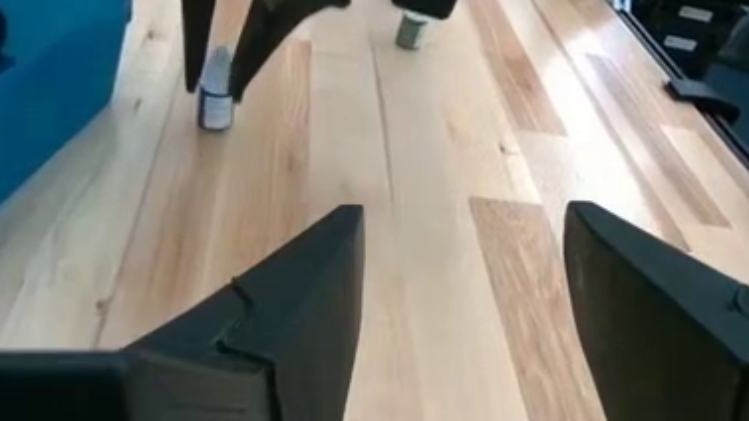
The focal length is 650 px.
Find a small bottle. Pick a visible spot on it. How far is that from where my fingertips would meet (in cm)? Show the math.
Where the fingertips would meet: at (471, 235), depth ≈ 11.0 cm
Small bottle: at (215, 80), depth ≈ 33.4 cm
Ahead = object depth - fingertip depth = 33.4 - 11.0 = 22.4 cm
Right of the fingertips ≈ -11.2 cm
Down from the fingertips ≈ -4.1 cm
Total distance = √(ahead² + right² + down²) = √(22.4² + (-11.2)² + (-4.1)²) = 25.4 cm
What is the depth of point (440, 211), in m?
0.342
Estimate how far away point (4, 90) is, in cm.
23.8
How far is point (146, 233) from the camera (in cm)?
27.9
